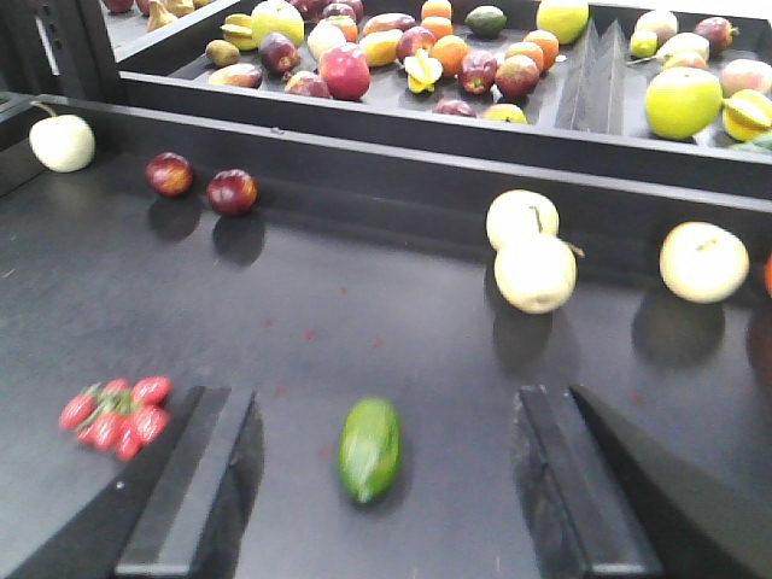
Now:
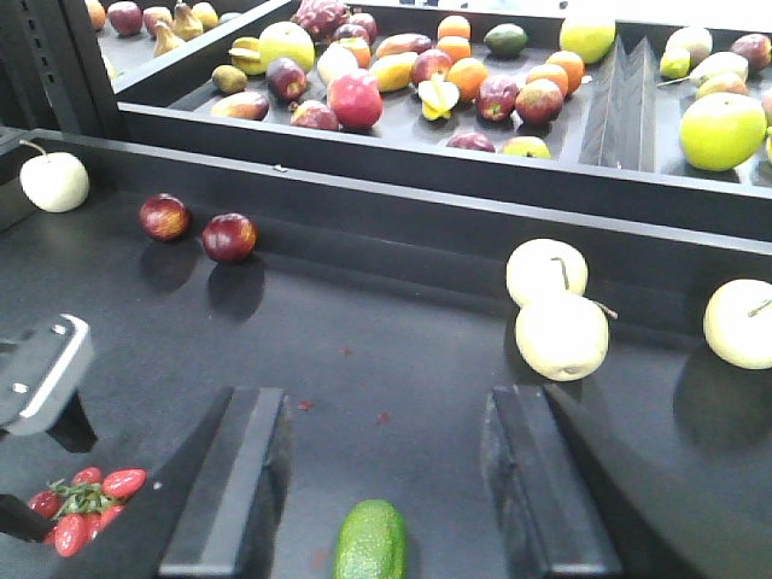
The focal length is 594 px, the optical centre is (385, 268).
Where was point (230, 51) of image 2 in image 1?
[223, 27]
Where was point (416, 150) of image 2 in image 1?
[403, 115]
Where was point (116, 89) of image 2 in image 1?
[117, 59]
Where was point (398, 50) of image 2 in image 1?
[384, 27]
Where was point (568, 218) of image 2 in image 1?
[542, 174]
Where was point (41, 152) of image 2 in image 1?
[50, 114]
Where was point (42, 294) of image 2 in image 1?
[58, 243]
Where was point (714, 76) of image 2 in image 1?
[677, 54]
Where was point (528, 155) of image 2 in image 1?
[507, 120]
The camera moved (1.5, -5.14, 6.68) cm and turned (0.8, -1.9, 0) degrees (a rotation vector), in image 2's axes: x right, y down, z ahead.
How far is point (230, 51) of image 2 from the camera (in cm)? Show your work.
In image 1: (223, 27)
Lens distortion: small
Corrected for the turn = (223, 27) rotated by (-0.8, 1.9, 0) degrees = (245, 39)
Disparity in x = 245 - 230 = 15 px
Pixels from centre = 245 - 385 = -140 px
Depth = (focal length * move right - pixels from centre * move ahead) / disparity = (594 * 1.5 - (-140) * 6.68) / 15 = (891 - (-935.2)) / 15 = 1826.2 / 15 = 121.7 cm
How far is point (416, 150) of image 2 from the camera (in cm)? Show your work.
In image 1: (403, 115)
Lens distortion: small
Corrected for the turn = (403, 115) rotated by (-0.8, 1.9, 0) degrees = (423, 124)
Disparity in y = 124 - 150 = -26 px
Pixels from centre = 124 - 268 = -144 px
Depth = (focal length * move down - pixels from centre * move ahead) / disparity = (594 * (-5.14) - (-144) * 6.68) / (-26) = (-3053.16 - (-961.92)) / (-26) = -2091.24 / (-26) = 80.4 cm
